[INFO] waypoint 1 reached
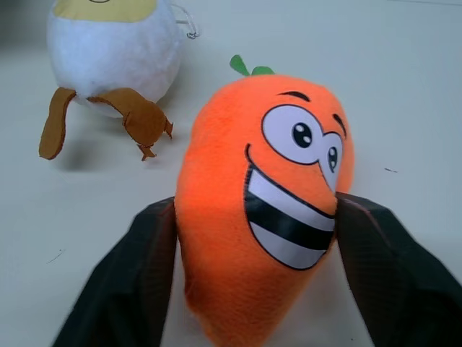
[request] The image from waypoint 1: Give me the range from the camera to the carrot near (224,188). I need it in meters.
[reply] About 0.081 m
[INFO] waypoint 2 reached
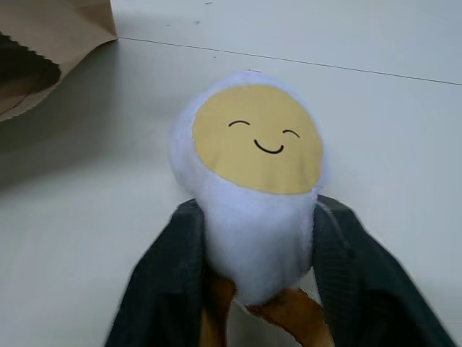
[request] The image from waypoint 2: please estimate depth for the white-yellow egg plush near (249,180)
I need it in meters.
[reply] About 0.079 m
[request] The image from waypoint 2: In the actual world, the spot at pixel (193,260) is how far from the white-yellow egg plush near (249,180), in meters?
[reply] About 0.027 m
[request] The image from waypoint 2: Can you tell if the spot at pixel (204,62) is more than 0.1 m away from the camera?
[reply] Yes
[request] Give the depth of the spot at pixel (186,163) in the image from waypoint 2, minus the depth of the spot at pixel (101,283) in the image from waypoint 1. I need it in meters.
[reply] 0.034 m
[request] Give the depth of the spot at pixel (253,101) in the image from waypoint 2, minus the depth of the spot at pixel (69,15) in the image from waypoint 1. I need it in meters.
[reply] -0.026 m
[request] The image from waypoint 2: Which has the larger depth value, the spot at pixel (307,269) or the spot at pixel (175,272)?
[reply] The spot at pixel (307,269)
